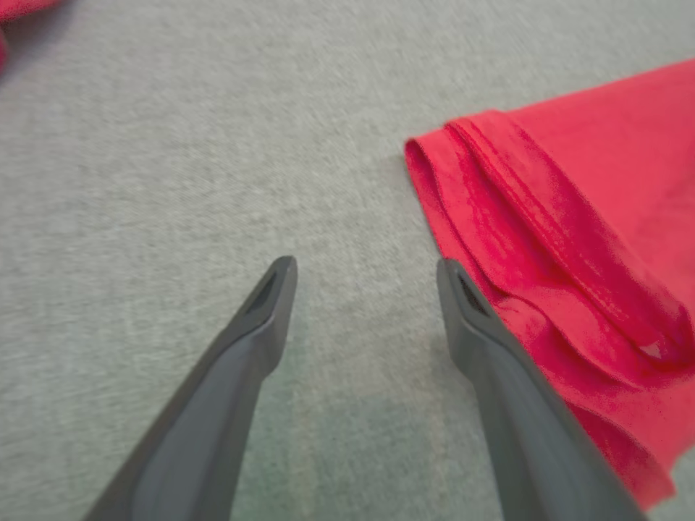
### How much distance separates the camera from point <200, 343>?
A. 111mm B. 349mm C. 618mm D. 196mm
A

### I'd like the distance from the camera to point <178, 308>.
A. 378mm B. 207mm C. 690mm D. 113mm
D

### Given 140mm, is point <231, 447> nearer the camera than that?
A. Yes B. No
A

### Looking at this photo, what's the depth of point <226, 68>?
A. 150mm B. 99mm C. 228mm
A

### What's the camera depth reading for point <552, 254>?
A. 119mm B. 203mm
A

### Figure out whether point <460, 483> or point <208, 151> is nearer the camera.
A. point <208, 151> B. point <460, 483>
B

